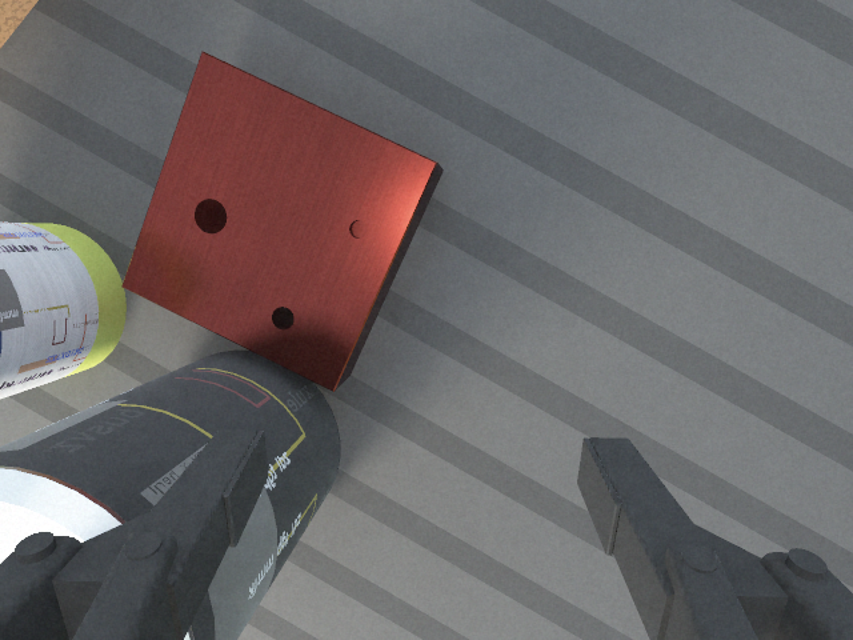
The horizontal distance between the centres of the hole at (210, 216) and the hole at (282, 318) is 4.1 cm.
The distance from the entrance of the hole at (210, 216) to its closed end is 1.6 cm.
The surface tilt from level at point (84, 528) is 45 degrees.
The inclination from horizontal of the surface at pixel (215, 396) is 90 degrees.
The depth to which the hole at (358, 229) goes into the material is 0.3 cm.
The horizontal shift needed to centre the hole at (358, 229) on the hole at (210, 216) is 5.0 cm.
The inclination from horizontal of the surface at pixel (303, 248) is 0 degrees.
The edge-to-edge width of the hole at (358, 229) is 0.6 cm.
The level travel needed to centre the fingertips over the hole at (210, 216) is 9.4 cm.
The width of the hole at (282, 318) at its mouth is 0.8 cm.
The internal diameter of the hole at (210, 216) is 1.1 cm.
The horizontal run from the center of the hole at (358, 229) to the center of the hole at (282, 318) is 4.0 cm.
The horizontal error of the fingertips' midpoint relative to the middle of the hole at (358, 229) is 5.5 cm.
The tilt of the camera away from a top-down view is 12 degrees.
